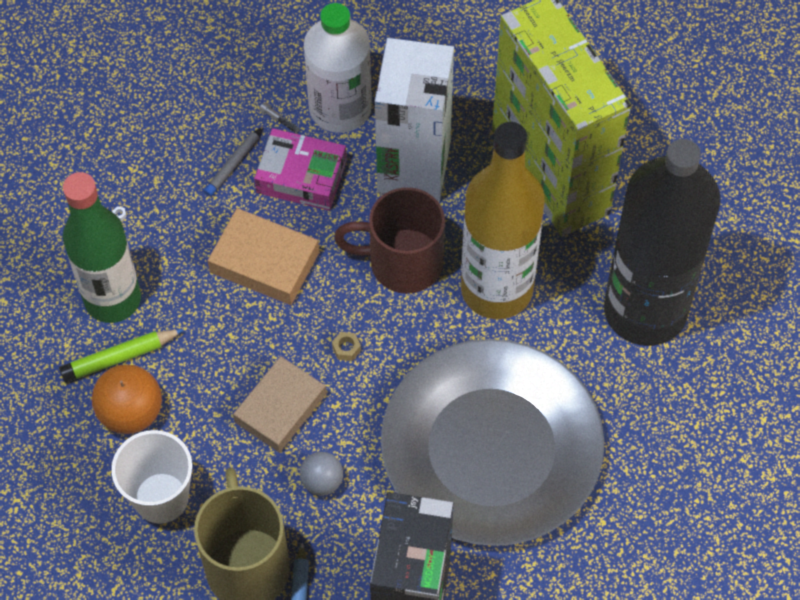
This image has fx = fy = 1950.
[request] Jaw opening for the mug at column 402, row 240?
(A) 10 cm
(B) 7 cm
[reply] A
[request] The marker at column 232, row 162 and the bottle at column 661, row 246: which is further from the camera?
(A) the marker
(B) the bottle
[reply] A
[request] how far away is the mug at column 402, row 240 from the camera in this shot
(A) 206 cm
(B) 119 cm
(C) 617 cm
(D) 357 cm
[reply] A
